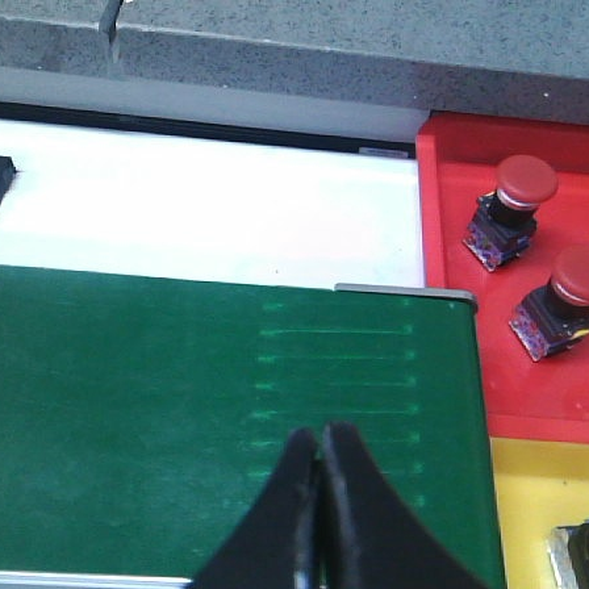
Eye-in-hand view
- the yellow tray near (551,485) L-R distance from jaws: Right 5.1 inches
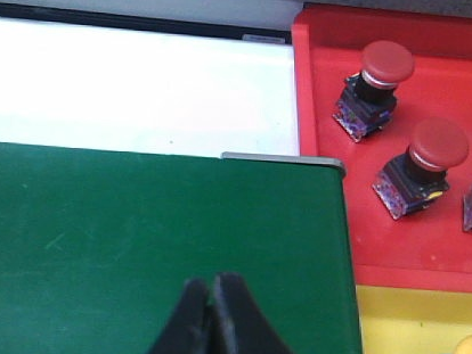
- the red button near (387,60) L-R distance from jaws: Right 4.7 inches
